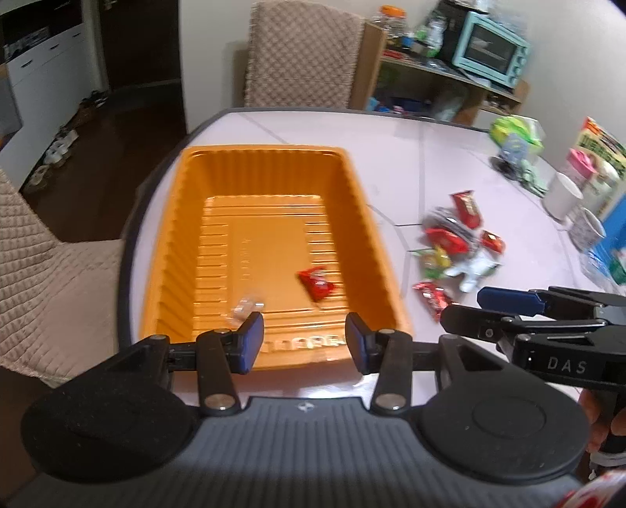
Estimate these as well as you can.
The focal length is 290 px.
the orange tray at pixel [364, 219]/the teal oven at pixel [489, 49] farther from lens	the teal oven
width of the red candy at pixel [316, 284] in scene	2.6 centimeters
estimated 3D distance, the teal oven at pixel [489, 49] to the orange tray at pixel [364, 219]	136.7 centimeters
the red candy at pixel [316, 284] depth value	29.7 centimeters
